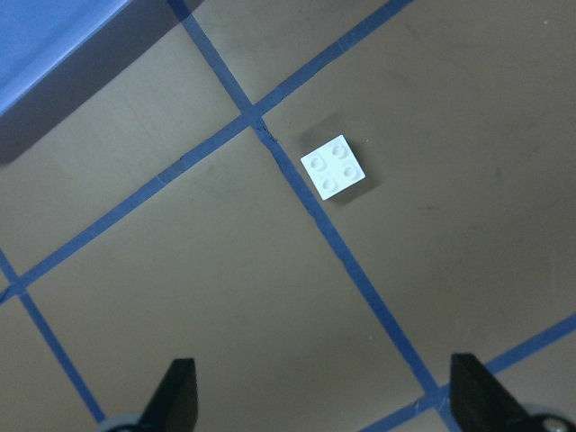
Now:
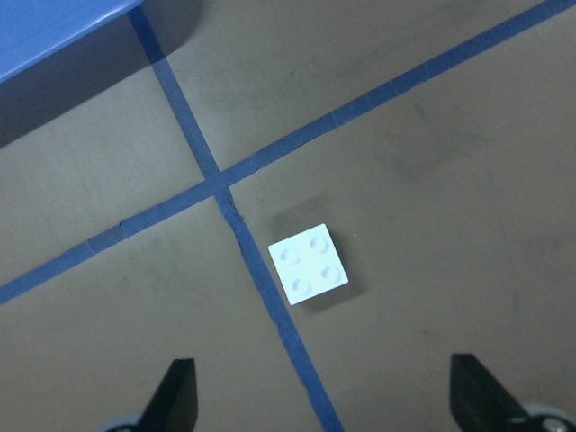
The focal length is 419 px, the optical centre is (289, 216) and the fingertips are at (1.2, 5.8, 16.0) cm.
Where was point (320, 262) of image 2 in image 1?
[342, 164]
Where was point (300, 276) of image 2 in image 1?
[328, 178]
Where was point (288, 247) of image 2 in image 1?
[316, 157]
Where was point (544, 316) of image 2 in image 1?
[521, 183]
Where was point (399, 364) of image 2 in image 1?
[411, 234]
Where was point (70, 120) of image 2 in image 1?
[124, 80]
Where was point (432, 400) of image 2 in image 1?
[439, 257]
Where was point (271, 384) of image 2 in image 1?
[315, 262]
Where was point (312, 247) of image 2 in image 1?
[334, 154]
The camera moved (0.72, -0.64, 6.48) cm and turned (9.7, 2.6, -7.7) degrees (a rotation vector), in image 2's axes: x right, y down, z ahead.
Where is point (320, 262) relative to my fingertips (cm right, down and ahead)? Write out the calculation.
In image 1: (342, 164)
Lens distortion: small
With the camera's turn undone = (342, 164) rotated by (-9.7, -2.6, 7.7) degrees = (324, 241)
Parallax in y = 241 - 262 = -21 px
Pixels from centre = 241 - 216 = 25 px
Depth = (focal length · move down - pixels from centre · move ahead) / parallax = (419 · (-0.64) - 25 · 6.48) / (-21) = (-268.16 - 162) / (-21) = -430.16 / (-21) = 20.5 cm
Right of the camera = (x - centre x) · depth / focal length = (320 - 289) · 20.5 / 419 = 1.5 cm
Down from the camera = (y - centre y) · depth / focal length = (262 - 216) · 20.5 / 419 = 2.3 cm
From the fingertips = (right, down, depth) - fingertips = (1.5, 2.3, 20.5) - (1.2, 5.8, 16.0) = (0.3, -3.5, 4.5) cm
Between the fingers? no
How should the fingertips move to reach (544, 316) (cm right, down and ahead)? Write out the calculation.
In image 1: (521, 183)
Lens distortion: small
With the camera's turn undone = (521, 183) rotated by (-9.7, -2.6, 7.7) degrees = (496, 284)
Parallax in x = 496 - 544 = -48 px
Pixels from centre = 496 - 289 = 207 px
Depth = (focal length · move right - pixels from centre · move ahead) / parallax = (419 · 0.72 - 207 · 6.48) / (-48) = (301.68 - 1341.36) / (-48) = -1039.68 / (-48) = 21.7 cm
Right of the camera = (x - centre x) · depth / focal length = (544 - 289) · 21.7 / 419 = 13.2 cm
Down from the camera = (y - centre y) · depth / focal length = (316 - 216) · 21.7 / 419 = 5.2 cm
From the fingertips = (right, down, depth) - fingertips = (13.2, 5.2, 21.7) - (1.2, 5.8, 16.0) = (12.0, -0.6, 5.7) cm
Between the fingers? no
